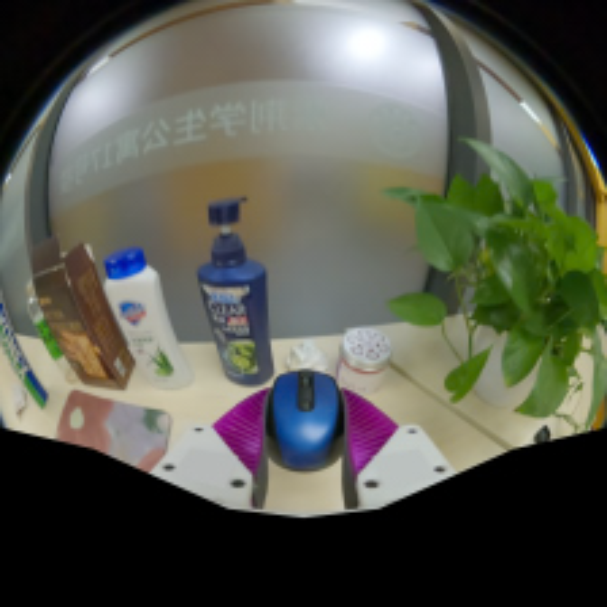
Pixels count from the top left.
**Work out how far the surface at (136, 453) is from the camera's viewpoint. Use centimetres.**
19.0 cm

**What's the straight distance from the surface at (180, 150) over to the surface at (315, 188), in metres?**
0.245 m

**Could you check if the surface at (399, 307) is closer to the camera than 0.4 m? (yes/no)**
Yes

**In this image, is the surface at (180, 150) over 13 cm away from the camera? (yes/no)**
Yes

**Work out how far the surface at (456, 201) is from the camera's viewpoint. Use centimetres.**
27.5 cm

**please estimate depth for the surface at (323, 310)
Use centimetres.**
50.4 cm

